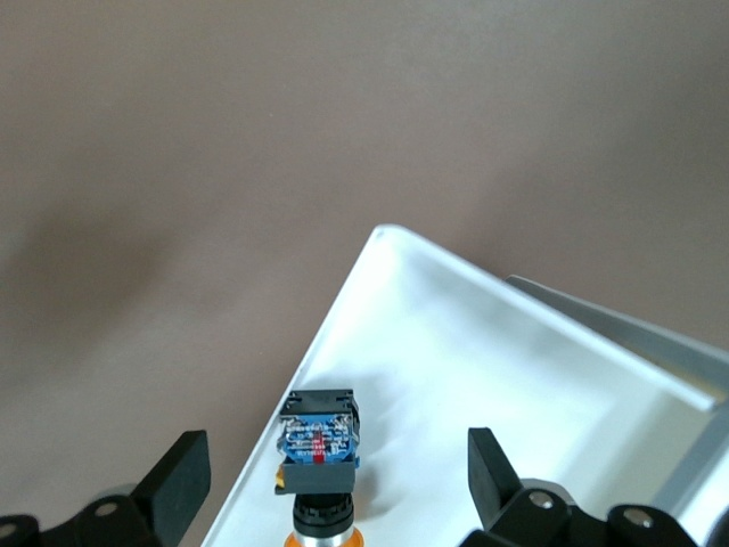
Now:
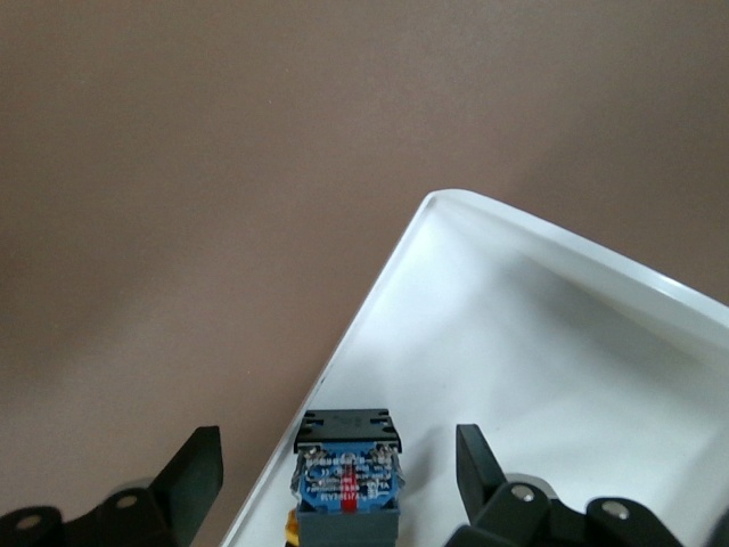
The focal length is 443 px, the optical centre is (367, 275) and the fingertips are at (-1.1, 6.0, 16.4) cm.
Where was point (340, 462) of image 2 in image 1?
[310, 429]
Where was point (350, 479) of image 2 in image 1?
[318, 440]
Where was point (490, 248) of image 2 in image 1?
[429, 272]
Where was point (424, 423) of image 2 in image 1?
[382, 399]
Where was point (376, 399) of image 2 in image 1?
[344, 382]
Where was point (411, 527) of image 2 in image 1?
[372, 476]
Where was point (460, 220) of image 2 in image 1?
[404, 248]
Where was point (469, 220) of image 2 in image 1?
[411, 249]
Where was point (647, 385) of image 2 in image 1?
[561, 369]
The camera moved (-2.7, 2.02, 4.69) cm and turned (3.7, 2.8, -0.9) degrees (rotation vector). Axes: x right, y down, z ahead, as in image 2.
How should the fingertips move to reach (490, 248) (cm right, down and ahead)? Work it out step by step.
In image 1: (429, 272)
Lens distortion: small
With the camera's turn undone = (429, 272) rotated by (-3.7, -2.8, 0.9) degrees = (407, 301)
Disparity in x = 407 - 490 = -83 px
Pixels from centre = 407 - 367 = 40 px
Depth = (focal length × move right - pixels from centre × move ahead) / disparity = (443 × (-2.7) - 40 × 4.69) / (-83) = (-1196.1 - 187.6) / (-83) = -1383.7 / (-83) = 16.7 cm
Right of the camera = (x - centre x) × depth / focal length = (490 - 367) × 16.7 / 443 = 4.6 cm
Down from the camera = (y - centre y) × depth / focal length = (248 - 275) × 16.7 / 443 = -1.0 cm
Offset = (right, down, depth) - fingertips = (4.6, -1.0, 16.7) - (-1.1, 6.0, 16.4) = (5.7, -7.0, 0.3) cm
If I closed now, would that point be between the fingertips? no
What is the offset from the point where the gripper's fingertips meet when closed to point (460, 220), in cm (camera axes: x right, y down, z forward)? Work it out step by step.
In image 1: (404, 248)
Lens distortion: small
With the camera's turn undone = (404, 248) rotated by (-3.7, -2.8, 0.9) degrees = (382, 277)
Disparity in x = 382 - 460 = -78 px
Pixels from centre = 382 - 367 = 15 px
Depth = (focal length × move right - pixels from centre × move ahead) / disparity = (443 × (-2.7) - 15 × 4.69) / (-78) = (-1196.1 - 70.35) / (-78) = -1266.45 / (-78) = 16.2 cm
Right of the camera = (x - centre x) × depth / focal length = (460 - 367) × 16.2 / 443 = 3.4 cm
Down from the camera = (y - centre y) × depth / focal length = (220 - 275) × 16.2 / 443 = -2.0 cm
Offset = (right, down, depth) - fingertips = (3.4, -2.0, 16.2) - (-1.1, 6.0, 16.4) = (4.5, -8.0, -0.2) cm
If I closed now, would that point be between the fingertips? no
